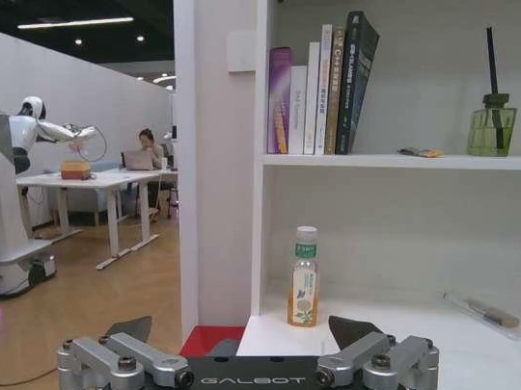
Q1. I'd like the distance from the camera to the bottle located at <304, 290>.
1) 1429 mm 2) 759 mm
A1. 2) 759 mm

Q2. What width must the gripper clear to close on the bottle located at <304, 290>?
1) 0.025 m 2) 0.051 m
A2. 2) 0.051 m

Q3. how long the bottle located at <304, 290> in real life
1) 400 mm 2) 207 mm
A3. 2) 207 mm

